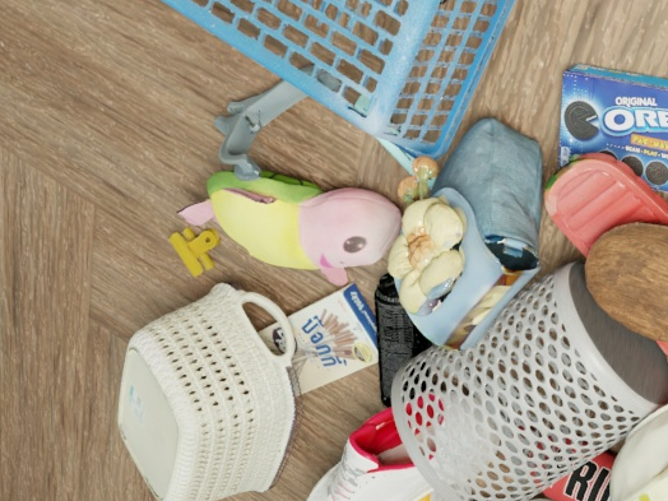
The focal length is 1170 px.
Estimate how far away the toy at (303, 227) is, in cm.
111.6
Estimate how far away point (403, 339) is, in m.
1.10
